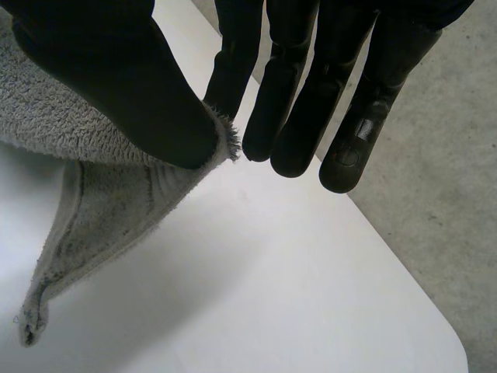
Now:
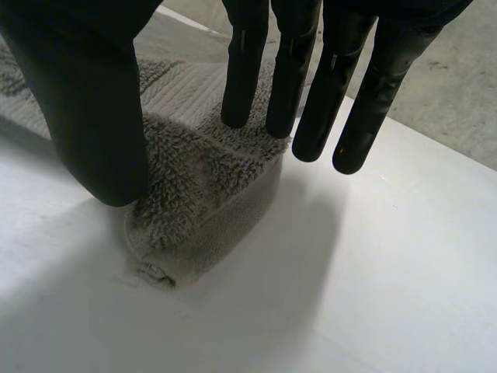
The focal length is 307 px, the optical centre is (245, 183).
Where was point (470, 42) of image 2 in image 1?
[465, 215]
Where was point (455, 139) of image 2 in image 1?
[426, 280]
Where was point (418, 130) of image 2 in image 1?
[401, 259]
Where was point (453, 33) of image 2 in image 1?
[456, 203]
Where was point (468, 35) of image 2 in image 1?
[466, 210]
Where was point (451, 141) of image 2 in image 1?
[422, 280]
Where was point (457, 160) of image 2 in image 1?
[418, 299]
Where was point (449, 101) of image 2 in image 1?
[432, 250]
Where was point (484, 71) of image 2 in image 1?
[467, 242]
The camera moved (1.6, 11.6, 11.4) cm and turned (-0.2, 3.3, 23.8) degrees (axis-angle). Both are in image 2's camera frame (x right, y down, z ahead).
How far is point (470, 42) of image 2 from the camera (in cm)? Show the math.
In image 1: (465, 215)
Lens distortion: small
Without the rotation = (465, 215) rotated by (0.2, -3.3, -23.8) degrees = (434, 128)
Shift in y = 128 - 42 = 86 px
Pixels from centre = 128 - 183 = -55 px
Depth = (focal length * move down - pixels from centre * move ahead) / shift = (307 * 11.6 - (-55) * 11.4) / 86 = (3561.2 - (-627)) / 86 = 4188.2 / 86 = 48.7 cm
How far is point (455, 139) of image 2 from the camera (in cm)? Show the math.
In image 1: (426, 280)
Lens distortion: small
Without the rotation = (426, 280) rotated by (0.2, -3.3, -23.8) degrees = (426, 201)
Shift in y = 201 - 139 = 62 px
Pixels from centre = 201 - 183 = 18 px
Depth = (focal length * move down - pixels from centre * move ahead) / shift = (307 * 11.6 - 18 * 11.4) / 62 = (3561.2 - 205.2) / 62 = 3356 / 62 = 54.1 cm
